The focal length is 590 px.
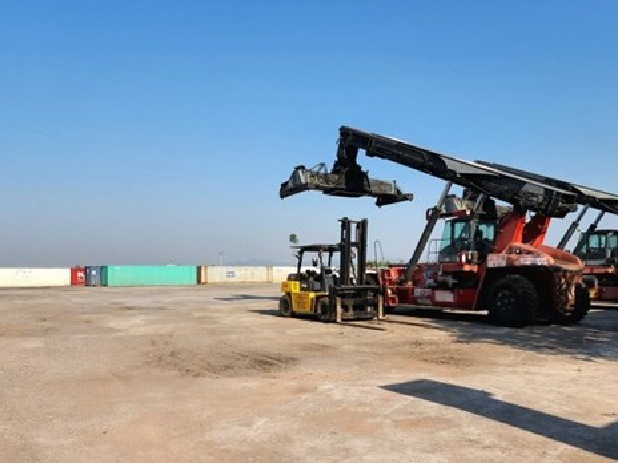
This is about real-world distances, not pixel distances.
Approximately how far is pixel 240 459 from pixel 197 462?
371 mm

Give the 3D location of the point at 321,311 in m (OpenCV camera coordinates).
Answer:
(0.38, 2.42, 17.68)

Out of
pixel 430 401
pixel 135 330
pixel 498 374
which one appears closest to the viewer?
pixel 430 401

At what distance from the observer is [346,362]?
10236 millimetres

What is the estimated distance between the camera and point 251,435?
592 cm

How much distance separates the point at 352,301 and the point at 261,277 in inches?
1966

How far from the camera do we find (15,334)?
48.0ft

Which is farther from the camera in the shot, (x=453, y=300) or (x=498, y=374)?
(x=453, y=300)

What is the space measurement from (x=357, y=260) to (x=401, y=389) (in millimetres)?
10079

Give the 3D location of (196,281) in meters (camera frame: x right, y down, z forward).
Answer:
(-12.08, 5.37, 63.00)

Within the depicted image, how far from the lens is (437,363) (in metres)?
10.1

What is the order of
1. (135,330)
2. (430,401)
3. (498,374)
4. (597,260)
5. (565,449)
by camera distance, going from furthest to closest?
(597,260)
(135,330)
(498,374)
(430,401)
(565,449)

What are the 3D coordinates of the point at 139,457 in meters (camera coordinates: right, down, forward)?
(-1.53, 2.03, 5.28)

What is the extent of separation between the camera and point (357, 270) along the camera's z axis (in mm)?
17990

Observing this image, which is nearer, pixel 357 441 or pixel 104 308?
pixel 357 441

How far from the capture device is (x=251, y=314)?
802 inches

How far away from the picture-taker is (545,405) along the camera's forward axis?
713 cm

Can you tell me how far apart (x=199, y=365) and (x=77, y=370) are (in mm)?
1960

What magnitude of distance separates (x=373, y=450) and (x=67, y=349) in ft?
28.3

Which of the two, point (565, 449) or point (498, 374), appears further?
point (498, 374)

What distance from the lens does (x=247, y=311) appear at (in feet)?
70.7

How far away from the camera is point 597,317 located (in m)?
19.2

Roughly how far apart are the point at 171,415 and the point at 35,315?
1568cm
